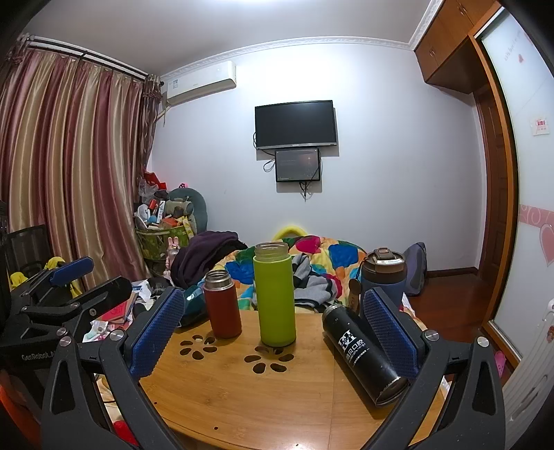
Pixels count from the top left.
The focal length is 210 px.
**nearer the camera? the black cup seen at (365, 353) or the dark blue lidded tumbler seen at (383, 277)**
the black cup

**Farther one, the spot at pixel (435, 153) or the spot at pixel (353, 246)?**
the spot at pixel (435, 153)

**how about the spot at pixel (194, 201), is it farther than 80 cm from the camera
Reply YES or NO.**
YES

